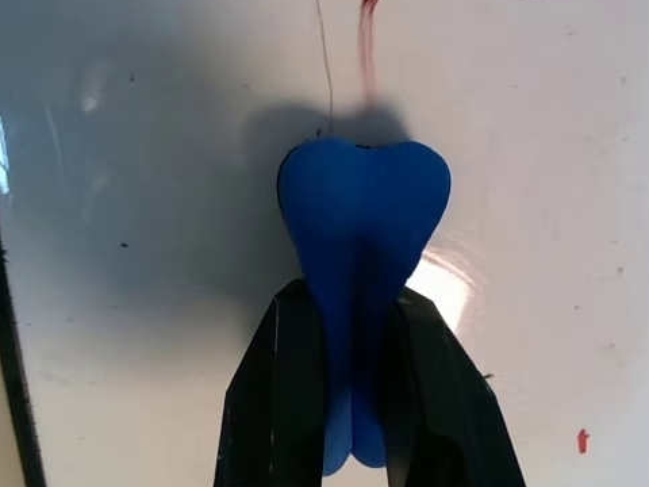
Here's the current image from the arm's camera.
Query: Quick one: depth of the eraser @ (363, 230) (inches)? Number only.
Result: 4.1
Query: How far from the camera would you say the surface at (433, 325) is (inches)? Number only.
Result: 3.9
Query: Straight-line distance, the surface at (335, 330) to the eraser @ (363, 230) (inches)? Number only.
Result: 0.8
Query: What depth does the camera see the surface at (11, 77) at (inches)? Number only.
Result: 3.6
